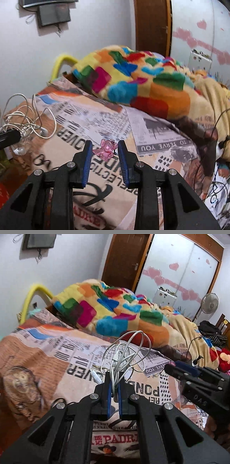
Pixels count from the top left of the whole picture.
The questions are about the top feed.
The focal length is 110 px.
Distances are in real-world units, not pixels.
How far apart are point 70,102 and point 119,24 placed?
219.7cm

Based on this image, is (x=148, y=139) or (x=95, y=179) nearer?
(x=95, y=179)

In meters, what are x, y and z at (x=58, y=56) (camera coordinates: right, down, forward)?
(-0.661, -0.722, 1.043)

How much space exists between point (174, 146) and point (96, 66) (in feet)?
2.05

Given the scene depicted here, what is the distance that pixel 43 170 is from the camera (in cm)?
26.1

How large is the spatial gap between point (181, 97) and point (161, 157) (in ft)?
0.86

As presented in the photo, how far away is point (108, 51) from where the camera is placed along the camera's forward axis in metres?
0.71

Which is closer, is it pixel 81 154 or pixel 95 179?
pixel 81 154

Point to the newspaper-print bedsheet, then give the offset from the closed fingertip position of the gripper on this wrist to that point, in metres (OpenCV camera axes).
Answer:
(142, 134), offset (0.100, 0.023, 0.208)

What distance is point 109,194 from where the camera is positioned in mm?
211

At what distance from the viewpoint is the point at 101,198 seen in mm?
204

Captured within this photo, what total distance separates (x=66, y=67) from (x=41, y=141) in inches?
47.99

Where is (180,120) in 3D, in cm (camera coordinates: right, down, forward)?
(25.5, 2.1, 37.0)

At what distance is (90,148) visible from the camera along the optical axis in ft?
0.34

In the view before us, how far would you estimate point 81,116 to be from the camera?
1.310ft

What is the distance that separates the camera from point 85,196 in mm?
206

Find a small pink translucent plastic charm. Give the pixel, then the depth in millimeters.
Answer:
[106, 150], 118 millimeters

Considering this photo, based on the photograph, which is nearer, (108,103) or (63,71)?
(108,103)

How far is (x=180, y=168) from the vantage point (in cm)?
24.7
